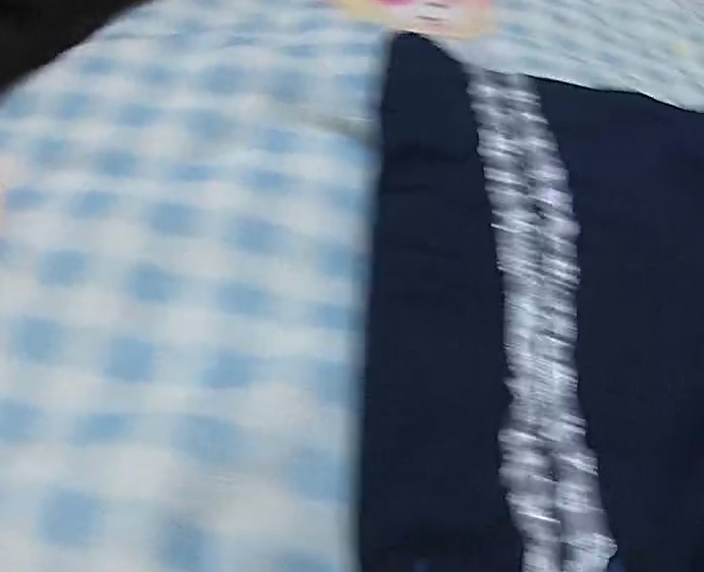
[INFO] point (395,323) depth from viewpoint: 188 millimeters.
[INFO] point (122,154) camera depth: 225 millimeters.
[INFO] checked bedspread pixel: (141,301)
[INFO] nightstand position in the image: Nightstand not visible.
